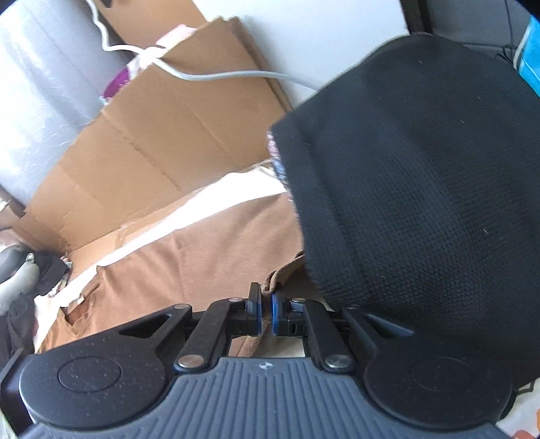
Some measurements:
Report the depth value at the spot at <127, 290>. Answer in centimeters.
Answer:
32.5
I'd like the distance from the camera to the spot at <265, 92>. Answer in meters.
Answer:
0.278
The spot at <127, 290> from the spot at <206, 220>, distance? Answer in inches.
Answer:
6.6
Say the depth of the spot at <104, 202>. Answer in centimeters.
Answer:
44.9
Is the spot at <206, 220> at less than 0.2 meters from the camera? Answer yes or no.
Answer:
No
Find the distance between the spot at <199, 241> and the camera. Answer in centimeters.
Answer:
29.7
